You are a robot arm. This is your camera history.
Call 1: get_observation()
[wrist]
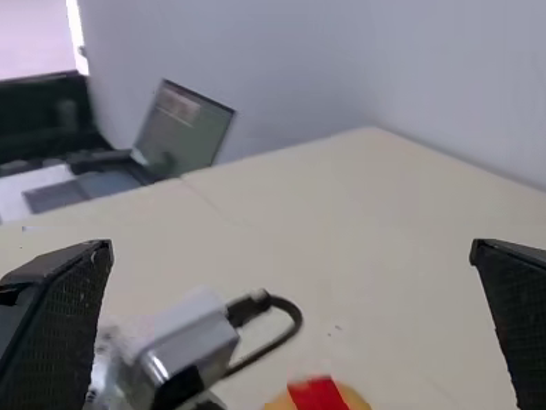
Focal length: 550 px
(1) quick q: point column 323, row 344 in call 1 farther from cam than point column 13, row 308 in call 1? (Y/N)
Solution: Y
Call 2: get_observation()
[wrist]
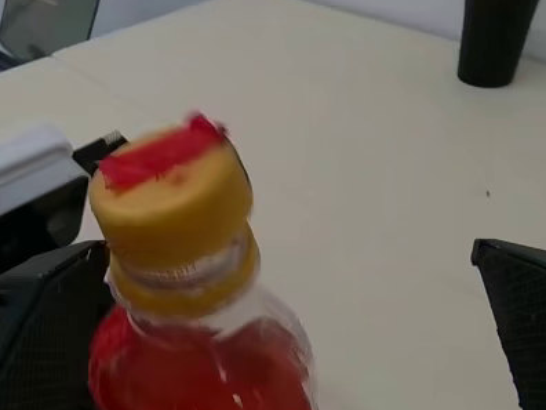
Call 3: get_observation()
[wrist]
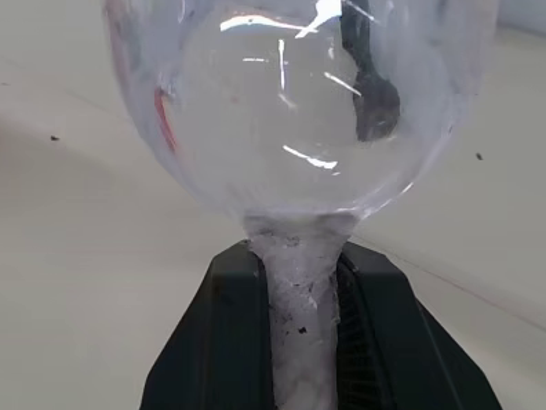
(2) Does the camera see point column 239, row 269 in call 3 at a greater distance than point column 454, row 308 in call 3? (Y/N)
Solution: N
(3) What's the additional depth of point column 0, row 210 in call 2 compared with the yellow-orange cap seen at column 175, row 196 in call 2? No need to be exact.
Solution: Something like 6 cm.
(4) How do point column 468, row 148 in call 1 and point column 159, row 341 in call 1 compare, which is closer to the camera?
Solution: I'd say point column 159, row 341 in call 1.
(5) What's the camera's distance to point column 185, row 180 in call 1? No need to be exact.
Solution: Estimated at 78 cm.
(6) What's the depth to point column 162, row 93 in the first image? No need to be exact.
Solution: About 106 cm.
